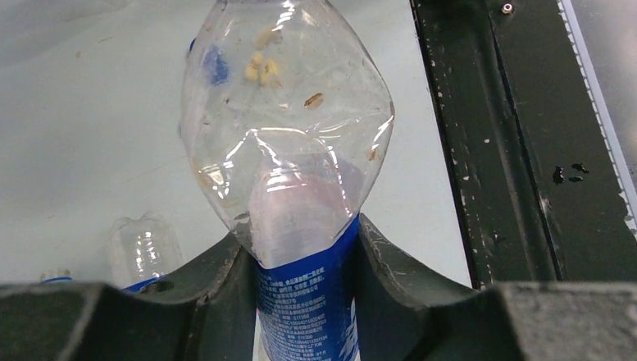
Tell me whether the blue label at pixel (307, 308) is closer to the camera than the spot at pixel (491, 152).
A. Yes
B. No
Answer:
A
hey which is further back, the spot at pixel (476, 264) or the spot at pixel (181, 145)
A. the spot at pixel (181, 145)
B. the spot at pixel (476, 264)
Answer:
A
Tell me the distance from the viewpoint to the spot at pixel (284, 229).
A. 97 mm
B. 213 mm
C. 1024 mm
D. 467 mm
Answer:
A
what depth is the spot at pixel (235, 243) at
A. 107 mm
B. 65 mm
Answer:
A
